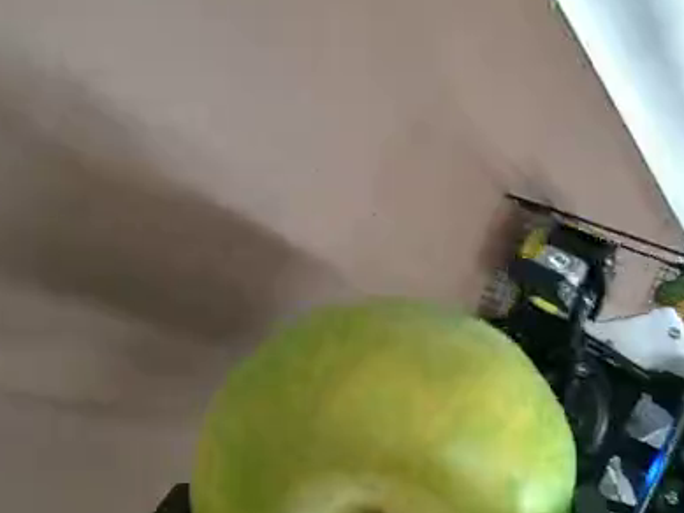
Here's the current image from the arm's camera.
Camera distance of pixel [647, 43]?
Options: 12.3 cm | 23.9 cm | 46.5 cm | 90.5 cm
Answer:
90.5 cm
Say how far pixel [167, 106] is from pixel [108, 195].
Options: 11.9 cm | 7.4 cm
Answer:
7.4 cm
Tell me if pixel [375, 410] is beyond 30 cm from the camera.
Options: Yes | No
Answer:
No
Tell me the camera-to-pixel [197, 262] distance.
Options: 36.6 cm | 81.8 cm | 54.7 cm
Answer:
54.7 cm
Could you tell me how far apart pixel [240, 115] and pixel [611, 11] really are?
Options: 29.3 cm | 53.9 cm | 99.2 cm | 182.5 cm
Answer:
53.9 cm
